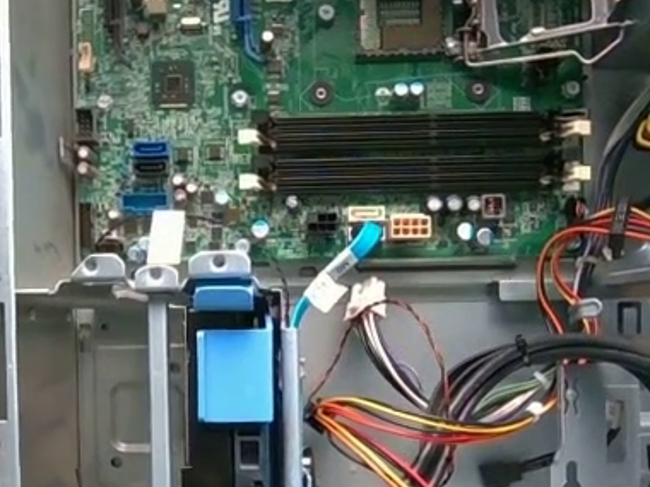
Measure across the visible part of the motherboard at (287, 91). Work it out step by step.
Actual size ≈ 24.3 cm
Edges: (77, 91), (582, 91)
Size in the image = 582 − 77 = 505 px
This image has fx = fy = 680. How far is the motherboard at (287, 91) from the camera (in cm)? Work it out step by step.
Depth = focal length × actual size ÷ size in the image = 680 × 24.3 ÷ 505 = 32.7 cm
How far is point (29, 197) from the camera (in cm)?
27.5
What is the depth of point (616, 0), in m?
0.296
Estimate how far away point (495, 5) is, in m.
0.315
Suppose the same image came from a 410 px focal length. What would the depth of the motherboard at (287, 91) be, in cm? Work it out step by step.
Depth = focal length × actual size ÷ size in the image = 410 × 24.3 ÷ 505 = 19.7 cm
